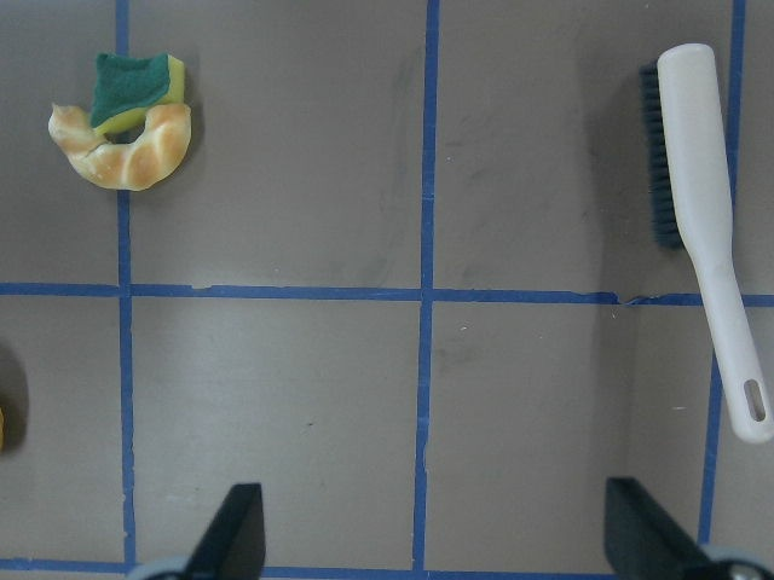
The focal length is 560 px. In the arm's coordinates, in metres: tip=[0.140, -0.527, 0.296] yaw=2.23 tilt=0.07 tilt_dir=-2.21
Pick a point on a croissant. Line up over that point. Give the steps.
Croissant: pixel (127, 150)
Spot straight below the gripper: (412, 351)
Gap right in the image: about -0.212 m
Gap up in the image: about 0.159 m
Image right, in the arm's axes = (cos(yaw), sin(yaw)) = (cos(2.23), sin(2.23)) = (-0.612, 0.790)
Image up, in the arm's axes = (-sin(yaw), cos(yaw)) = (-0.790, -0.612)
Move = gap right * image right + gap up * image up = -0.212 * (-0.612, 0.790) + 0.159 * (-0.790, -0.612) = (0.004, -0.265) m
New position = tip + move = (0.140, -0.527) + (0.004, -0.265) = (0.144, -0.792) m
Distance to move = sqrt(0.004^2 + (-0.265)^2) = 0.265 m
Already lined up (within 0.02 m)? 0.265 >= 0.02, so no
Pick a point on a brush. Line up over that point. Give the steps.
Brush: pixel (708, 231)
Spot straight below the gripper: (412, 351)
Gap right in the image: about 0.207 m
Gap up in the image: about 0.090 m
Image right, in the arm's axes = (cos(yaw), sin(yaw)) = (cos(2.23), sin(2.23)) = (-0.612, 0.790)
Image up, in the arm's axes = (-sin(yaw), cos(yaw)) = (-0.790, -0.612)
Move = gap right * image right + gap up * image up = 0.207 * (-0.612, 0.790) + 0.090 * (-0.790, -0.612) = (-0.198, 0.108) m
New position = tip + move = (0.140, -0.527) + (-0.198, 0.108) = (-0.058, -0.419) m
Distance to move = sqrt((-0.198)^2 + 0.108^2) = 0.226 m
Already lined up (within 0.02 m)? 0.226 >= 0.02, so no
